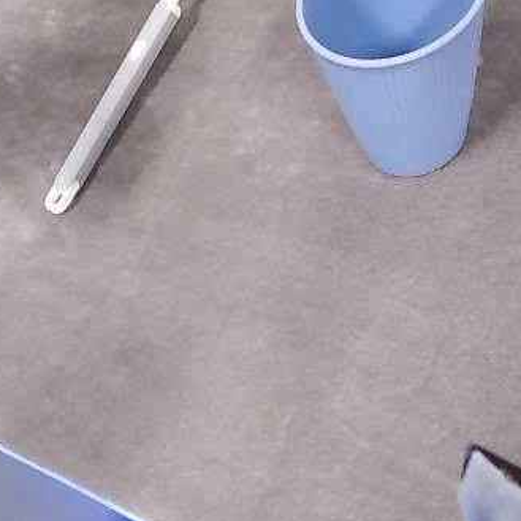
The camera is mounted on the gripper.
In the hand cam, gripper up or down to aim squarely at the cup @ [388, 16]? Up from the camera's view.
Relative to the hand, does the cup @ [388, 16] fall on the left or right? Easy: right.
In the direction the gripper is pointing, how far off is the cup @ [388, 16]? Roughly 28 centimetres ahead of the tips.
